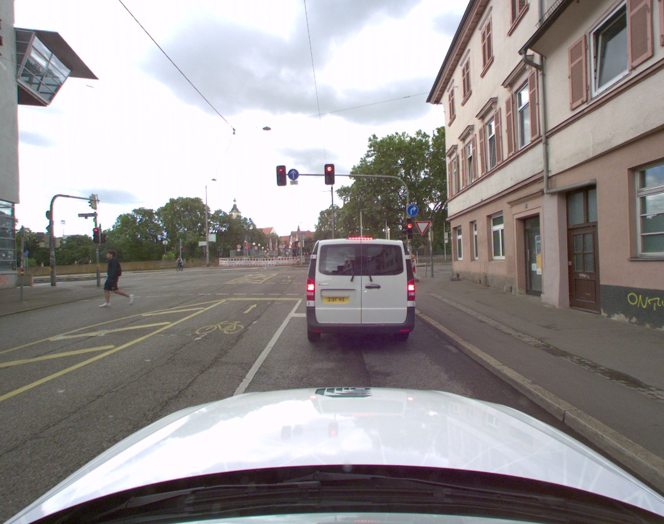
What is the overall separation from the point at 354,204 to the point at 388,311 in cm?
3918

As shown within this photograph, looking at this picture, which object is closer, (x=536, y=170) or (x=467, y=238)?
(x=536, y=170)

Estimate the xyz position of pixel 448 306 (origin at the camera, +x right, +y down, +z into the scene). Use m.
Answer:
(3.33, 1.24, 9.61)

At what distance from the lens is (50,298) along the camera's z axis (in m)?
14.5

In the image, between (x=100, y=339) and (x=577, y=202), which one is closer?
(x=100, y=339)

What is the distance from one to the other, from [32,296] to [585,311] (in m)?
20.4

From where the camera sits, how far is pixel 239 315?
897 centimetres

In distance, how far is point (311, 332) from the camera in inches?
216

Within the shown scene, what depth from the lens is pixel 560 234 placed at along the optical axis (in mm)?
8902

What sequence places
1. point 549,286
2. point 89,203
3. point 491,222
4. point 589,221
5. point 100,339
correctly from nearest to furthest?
1. point 100,339
2. point 589,221
3. point 549,286
4. point 491,222
5. point 89,203

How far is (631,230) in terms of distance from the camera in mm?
6731

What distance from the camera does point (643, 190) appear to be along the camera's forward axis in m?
6.52

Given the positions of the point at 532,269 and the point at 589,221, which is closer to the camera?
the point at 589,221

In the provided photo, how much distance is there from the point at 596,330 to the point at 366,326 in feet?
15.0

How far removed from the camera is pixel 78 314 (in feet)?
32.5

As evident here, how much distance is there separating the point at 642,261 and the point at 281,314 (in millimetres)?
7815

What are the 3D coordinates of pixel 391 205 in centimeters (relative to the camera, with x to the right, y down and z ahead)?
(767, -719, 4333)

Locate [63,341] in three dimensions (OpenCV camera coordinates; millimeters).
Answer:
(-5017, 1474, 6462)

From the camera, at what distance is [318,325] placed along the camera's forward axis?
18.2 ft

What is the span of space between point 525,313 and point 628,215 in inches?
114

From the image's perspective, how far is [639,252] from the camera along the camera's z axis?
668cm

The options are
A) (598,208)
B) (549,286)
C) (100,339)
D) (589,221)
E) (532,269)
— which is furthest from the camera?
(532,269)

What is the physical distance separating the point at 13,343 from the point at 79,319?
264 cm
